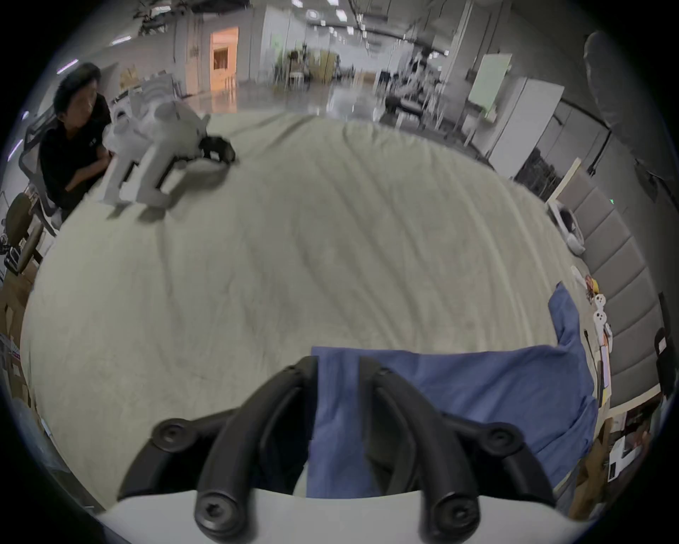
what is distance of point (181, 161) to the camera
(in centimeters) About 26.7 cm from the camera.
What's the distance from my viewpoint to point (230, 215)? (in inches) Close to 9.7 in.
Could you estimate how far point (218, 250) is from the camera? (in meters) Looks like 0.211 m.
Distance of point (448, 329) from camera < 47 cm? Yes.
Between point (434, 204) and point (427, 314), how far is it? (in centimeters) Around 23.4 cm, point to point.
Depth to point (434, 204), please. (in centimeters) The camera is 33.9 cm from point (434, 204).
